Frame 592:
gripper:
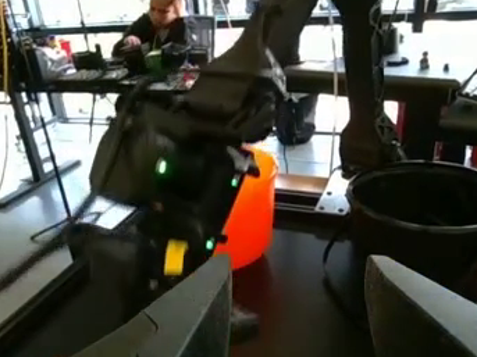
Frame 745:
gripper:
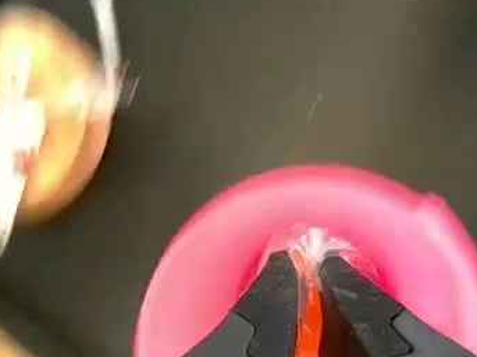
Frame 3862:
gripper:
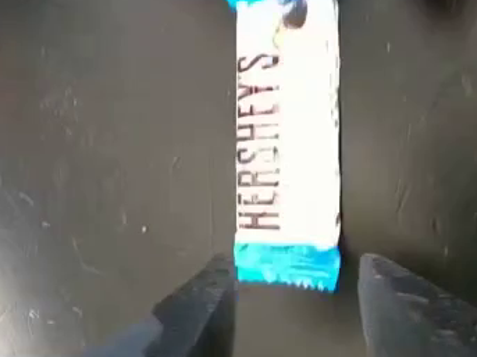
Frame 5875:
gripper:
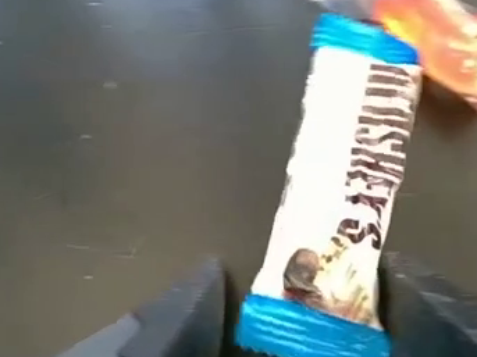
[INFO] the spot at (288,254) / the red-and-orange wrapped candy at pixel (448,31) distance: 0.07 meters
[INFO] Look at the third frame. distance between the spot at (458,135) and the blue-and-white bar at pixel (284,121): 0.05 meters
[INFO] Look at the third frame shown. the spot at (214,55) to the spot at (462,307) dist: 0.11 meters
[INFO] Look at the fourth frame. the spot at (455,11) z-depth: 0.11 meters
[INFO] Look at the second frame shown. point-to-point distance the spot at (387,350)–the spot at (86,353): 0.31 meters
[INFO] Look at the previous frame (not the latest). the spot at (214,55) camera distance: 0.15 meters
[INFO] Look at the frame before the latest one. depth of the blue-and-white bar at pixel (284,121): 0.13 meters
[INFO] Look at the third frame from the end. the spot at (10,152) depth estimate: 0.29 meters
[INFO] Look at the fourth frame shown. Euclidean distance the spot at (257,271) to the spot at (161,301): 0.03 meters
